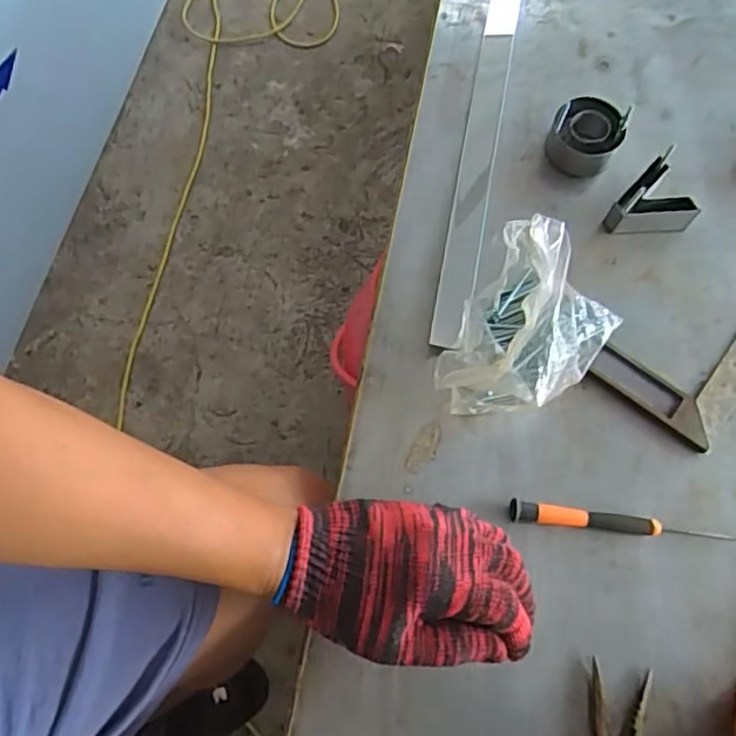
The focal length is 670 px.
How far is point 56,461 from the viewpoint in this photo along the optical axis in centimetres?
30.7

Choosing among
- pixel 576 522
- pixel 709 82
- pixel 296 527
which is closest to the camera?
pixel 296 527

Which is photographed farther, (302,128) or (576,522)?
(302,128)

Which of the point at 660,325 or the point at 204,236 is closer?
the point at 660,325

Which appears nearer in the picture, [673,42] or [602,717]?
[602,717]

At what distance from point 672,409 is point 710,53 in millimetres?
330

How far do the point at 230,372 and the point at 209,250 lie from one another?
0.269m

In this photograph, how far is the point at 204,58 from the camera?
153.1cm

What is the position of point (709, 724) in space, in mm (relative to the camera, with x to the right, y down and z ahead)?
(204, 214, 398)

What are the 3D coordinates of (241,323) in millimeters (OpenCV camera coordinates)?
(-247, -87, 1306)

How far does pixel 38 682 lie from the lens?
0.393 m

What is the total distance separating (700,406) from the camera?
463 mm

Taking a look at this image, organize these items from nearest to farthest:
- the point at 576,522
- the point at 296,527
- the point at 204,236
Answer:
1. the point at 296,527
2. the point at 576,522
3. the point at 204,236

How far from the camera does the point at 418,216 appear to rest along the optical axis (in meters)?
0.529

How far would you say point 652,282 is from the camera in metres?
0.499

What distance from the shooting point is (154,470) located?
347 mm

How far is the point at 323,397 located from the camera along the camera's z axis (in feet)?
4.071

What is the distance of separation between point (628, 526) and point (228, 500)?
0.841ft

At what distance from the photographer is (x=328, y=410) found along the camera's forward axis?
122.9 cm

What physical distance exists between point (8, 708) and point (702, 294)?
1.738ft

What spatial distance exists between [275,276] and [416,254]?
2.857 feet

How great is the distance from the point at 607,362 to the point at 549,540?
0.429ft

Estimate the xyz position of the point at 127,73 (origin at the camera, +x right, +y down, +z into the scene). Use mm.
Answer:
(-526, -644, 1472)
